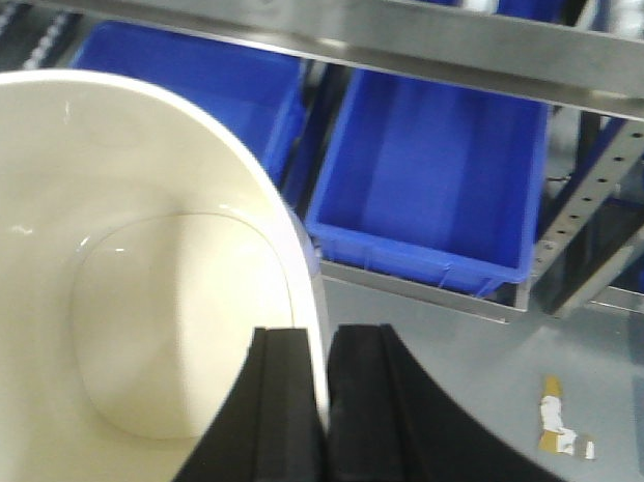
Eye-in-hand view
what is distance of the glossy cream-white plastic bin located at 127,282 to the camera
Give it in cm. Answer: around 19cm
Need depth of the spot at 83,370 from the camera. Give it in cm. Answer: around 18cm
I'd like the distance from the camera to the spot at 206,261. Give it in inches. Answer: around 7in
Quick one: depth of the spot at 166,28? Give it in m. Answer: around 0.56m
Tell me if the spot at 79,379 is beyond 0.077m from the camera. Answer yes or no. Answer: yes
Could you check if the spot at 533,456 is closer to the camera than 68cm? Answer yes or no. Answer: no
